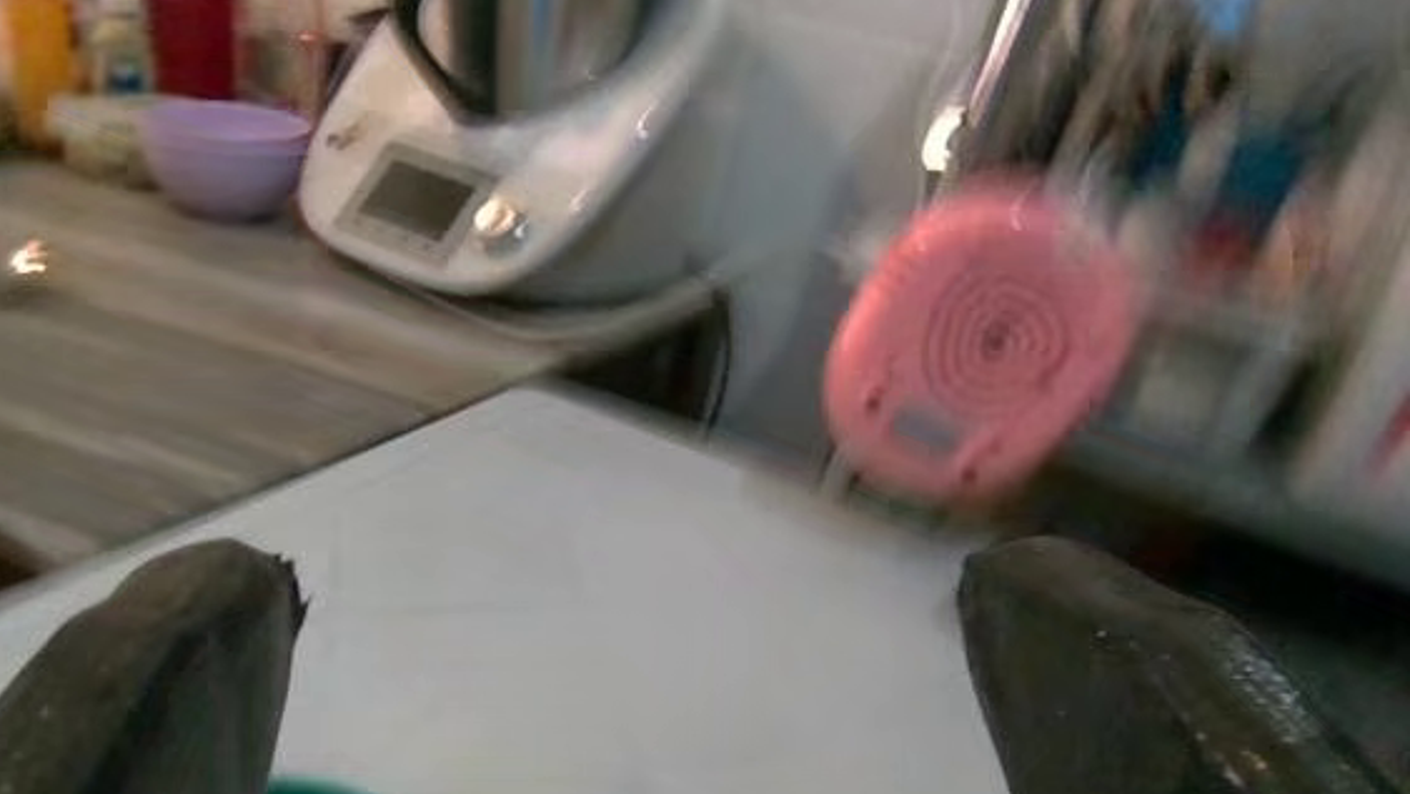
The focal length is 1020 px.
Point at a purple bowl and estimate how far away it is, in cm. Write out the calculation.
Location: (226, 161)
Edge pixels: (146, 155), (301, 166)
Size in pixels = √((301 - 146)² + (166 - 155)²) = 155 px
True size ≈ 12.7 cm
Depth = focal length · true size / size in pixels = 1020 · 12.7 / 155 = 83.6 cm
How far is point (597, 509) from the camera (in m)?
0.533
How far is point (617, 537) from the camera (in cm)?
51.0
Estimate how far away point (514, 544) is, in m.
0.487
